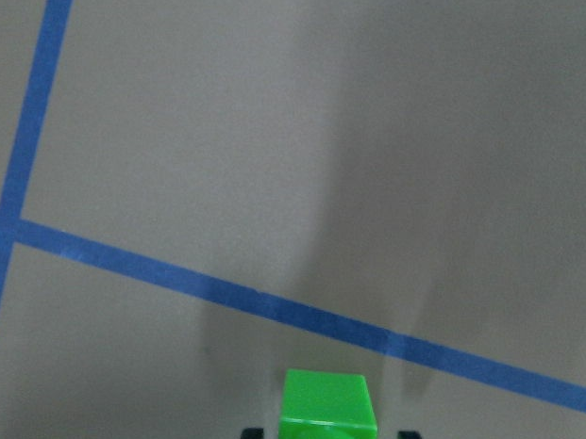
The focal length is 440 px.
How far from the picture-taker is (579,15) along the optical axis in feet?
0.523

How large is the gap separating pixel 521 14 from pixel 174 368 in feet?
0.629

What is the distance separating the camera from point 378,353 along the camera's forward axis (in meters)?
0.174

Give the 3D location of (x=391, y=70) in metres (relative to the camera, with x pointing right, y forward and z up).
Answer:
(0.037, 0.164, 0.057)

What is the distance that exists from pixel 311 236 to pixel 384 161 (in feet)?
0.133

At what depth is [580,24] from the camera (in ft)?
0.524

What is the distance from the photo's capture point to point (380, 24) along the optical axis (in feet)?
0.534

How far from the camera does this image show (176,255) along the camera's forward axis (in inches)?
6.84

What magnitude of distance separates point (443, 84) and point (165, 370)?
15.7 cm

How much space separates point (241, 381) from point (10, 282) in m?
0.102

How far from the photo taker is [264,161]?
16.9 cm

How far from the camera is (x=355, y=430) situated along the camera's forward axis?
0.457ft

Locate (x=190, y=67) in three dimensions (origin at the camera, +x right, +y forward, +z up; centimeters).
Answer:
(-3.9, 16.7, 5.9)

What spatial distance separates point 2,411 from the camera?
18.3cm

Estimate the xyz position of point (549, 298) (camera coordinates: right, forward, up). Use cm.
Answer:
(10.0, 16.9, -3.1)

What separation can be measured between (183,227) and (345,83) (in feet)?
0.276

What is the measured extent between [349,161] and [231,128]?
0.155 feet

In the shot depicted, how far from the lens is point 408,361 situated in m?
0.173
